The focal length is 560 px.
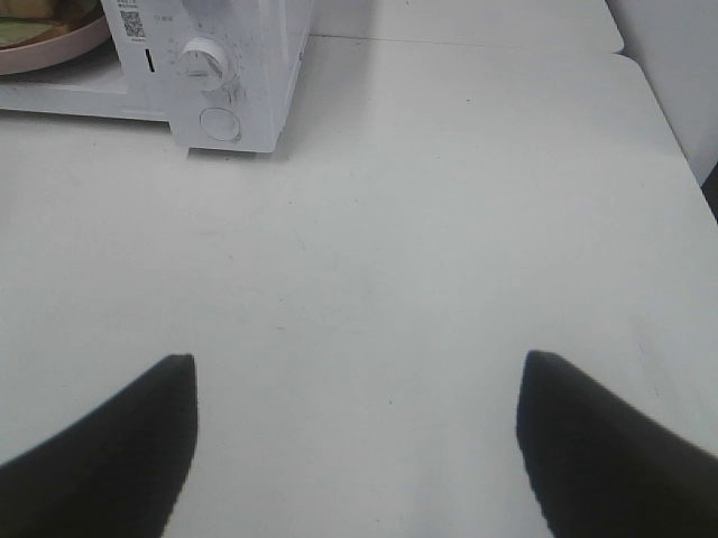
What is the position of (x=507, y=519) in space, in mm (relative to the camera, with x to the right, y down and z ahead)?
(88, 161, 333)

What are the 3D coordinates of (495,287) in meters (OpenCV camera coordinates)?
(0.109, 0.032, 0.446)

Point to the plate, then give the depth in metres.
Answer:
(33, 54), 0.491 metres

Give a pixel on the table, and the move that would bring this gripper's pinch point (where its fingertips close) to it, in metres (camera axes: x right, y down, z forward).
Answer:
[450, 223], offset (0.081, -0.052, 0.370)

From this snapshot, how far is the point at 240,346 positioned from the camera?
1.328ft

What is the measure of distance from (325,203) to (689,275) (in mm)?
308

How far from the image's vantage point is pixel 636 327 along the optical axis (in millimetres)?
425

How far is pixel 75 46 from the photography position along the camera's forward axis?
1.682 ft

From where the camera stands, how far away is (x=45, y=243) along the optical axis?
1.517ft

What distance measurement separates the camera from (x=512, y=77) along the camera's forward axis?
25.44 inches

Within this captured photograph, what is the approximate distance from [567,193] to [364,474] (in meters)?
0.321

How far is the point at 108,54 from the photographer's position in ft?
1.811

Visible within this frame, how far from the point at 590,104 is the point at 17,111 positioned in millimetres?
599

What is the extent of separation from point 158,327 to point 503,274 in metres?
0.270

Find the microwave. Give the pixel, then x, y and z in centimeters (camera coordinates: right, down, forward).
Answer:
(267, 52), at (-7.3, -15.7, 45.2)

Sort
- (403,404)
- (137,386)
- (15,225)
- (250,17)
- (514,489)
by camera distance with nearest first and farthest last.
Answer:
(137,386), (514,489), (403,404), (250,17), (15,225)

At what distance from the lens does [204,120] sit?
496 millimetres

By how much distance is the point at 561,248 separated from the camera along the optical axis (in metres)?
0.477

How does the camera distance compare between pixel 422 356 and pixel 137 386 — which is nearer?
pixel 137 386

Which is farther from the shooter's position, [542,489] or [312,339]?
[312,339]
